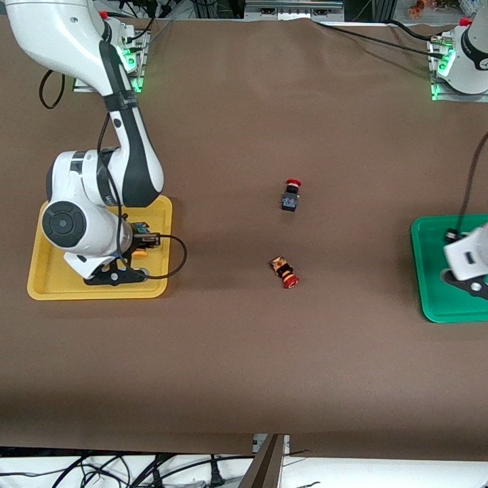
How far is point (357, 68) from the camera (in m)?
1.266
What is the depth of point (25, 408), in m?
0.982
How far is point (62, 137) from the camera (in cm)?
120.7
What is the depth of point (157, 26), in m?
1.319
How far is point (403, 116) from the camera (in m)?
1.228
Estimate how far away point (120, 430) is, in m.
0.969
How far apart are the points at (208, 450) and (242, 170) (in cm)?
68.0
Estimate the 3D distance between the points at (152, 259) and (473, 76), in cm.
98.0
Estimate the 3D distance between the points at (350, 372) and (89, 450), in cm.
59.6
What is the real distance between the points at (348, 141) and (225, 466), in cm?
85.0
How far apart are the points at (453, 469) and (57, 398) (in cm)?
88.3
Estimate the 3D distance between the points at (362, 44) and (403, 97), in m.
0.211
